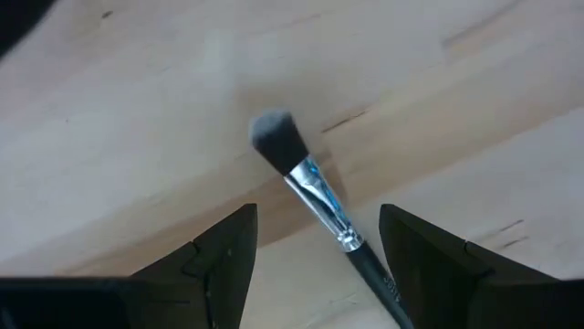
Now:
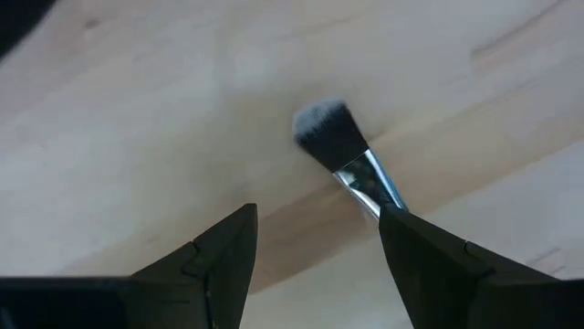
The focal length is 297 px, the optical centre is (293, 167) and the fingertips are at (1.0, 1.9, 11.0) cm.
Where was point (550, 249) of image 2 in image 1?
[515, 221]
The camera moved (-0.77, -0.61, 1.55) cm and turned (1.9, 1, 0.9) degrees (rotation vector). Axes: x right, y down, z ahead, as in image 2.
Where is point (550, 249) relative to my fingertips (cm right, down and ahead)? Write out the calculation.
Match in image 1: (515, 221)
Lens distortion: small
Corrected for the turn = (515, 221) rotated by (-1.9, -1, -0.9) degrees = (509, 227)
Disparity in x = 509 - 550 = -41 px
Pixels from centre = 509 - 293 = 216 px
Depth = (focal length × move right - pixels from centre × move ahead) / disparity = (297 × (-0.77) - 216 × 1.55) / (-41) = (-228.69 - 334.8) / (-41) = -563.49 / (-41) = 13.7 cm
Right of the camera ≈ 12.0 cm
Down from the camera ≈ 3.9 cm
Offset = (right, down, depth) - fingertips = (12.0, 3.9, 13.7) - (1.0, 1.9, 11.0) = (11.0, 2.0, 2.7) cm
Between the fingers? no
